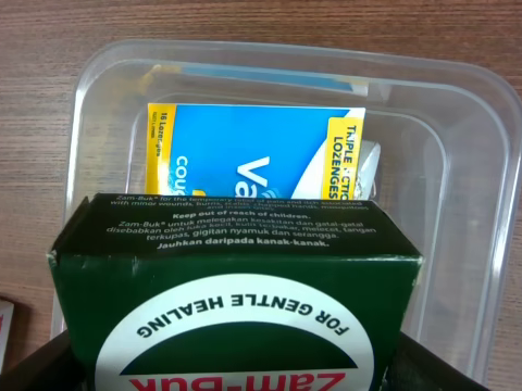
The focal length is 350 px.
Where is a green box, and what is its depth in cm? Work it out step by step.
Location: (231, 293)
Opposite edges: (58, 292), (410, 292)
Apparent span = 410 - 58 = 352 px
Physical span ≈ 6.3 cm
Depth = focal length * physical span / apparent span = 350 * 6.3 / 352 = 6.3 cm
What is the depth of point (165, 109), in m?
0.136
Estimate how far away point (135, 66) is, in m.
0.216
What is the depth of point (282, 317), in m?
0.065
